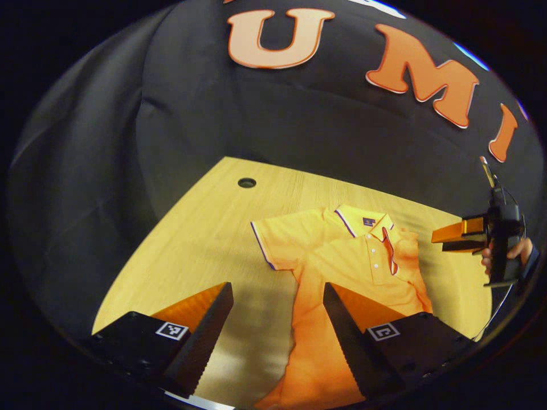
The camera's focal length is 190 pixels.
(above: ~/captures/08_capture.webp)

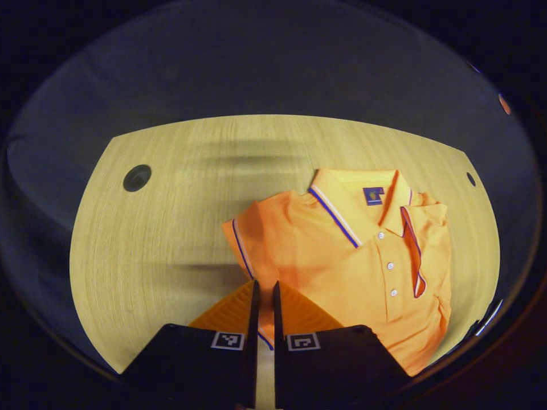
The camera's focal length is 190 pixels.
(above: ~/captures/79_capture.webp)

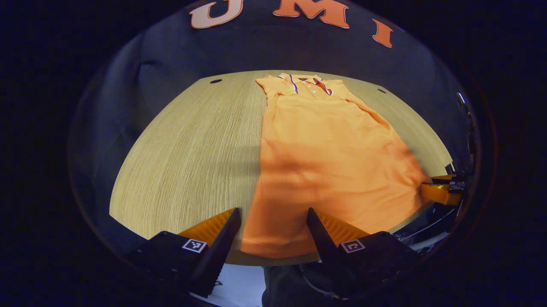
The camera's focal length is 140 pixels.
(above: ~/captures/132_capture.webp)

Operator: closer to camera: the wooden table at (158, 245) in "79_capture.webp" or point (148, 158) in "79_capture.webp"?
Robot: In the comparison between the wooden table at (158, 245) in "79_capture.webp" and point (148, 158) in "79_capture.webp", the closer to the camera is the wooden table at (158, 245) in "79_capture.webp".
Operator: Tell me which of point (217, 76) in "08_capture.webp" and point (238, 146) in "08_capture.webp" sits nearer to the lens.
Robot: Between point (238, 146) in "08_capture.webp" and point (217, 76) in "08_capture.webp", the nearer to the camera turns out to be point (217, 76) in "08_capture.webp".
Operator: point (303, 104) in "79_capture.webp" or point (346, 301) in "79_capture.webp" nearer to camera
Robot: From the camera's viewpoint, the closer of point (303, 104) in "79_capture.webp" and point (346, 301) in "79_capture.webp" is point (346, 301) in "79_capture.webp".
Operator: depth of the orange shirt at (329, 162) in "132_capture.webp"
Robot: The orange shirt at (329, 162) in "132_capture.webp" appears at a camera distance of 18.1 cm.
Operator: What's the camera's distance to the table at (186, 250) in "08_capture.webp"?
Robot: Seen from the camera, the table at (186, 250) in "08_capture.webp" lies at a depth of 32.6 cm.
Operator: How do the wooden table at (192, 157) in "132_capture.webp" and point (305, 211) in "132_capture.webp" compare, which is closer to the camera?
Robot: Between the wooden table at (192, 157) in "132_capture.webp" and point (305, 211) in "132_capture.webp", the one that comes first in depth is point (305, 211) in "132_capture.webp".
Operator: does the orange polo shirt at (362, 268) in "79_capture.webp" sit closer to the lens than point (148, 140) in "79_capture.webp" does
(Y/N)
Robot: Y
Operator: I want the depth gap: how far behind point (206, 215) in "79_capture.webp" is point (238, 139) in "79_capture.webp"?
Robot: Point (238, 139) in "79_capture.webp" is more remote from the camera than point (206, 215) in "79_capture.webp" by 6.3 cm.
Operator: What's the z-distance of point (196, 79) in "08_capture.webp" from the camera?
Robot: Point (196, 79) in "08_capture.webp" is at a depth of 41.0 cm.
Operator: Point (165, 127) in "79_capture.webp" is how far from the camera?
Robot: Point (165, 127) in "79_capture.webp" is at a depth of 28.7 cm.
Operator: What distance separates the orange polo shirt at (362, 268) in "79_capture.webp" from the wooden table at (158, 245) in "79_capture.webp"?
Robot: In the real scene, the orange polo shirt at (362, 268) in "79_capture.webp" and the wooden table at (158, 245) in "79_capture.webp" are separated by 25.3 cm, point to point.
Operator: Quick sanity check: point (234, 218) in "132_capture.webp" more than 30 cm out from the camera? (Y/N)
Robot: N
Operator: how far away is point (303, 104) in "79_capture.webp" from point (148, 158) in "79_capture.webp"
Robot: Point (148, 158) in "79_capture.webp" and point (303, 104) in "79_capture.webp" are 29.3 cm apart.
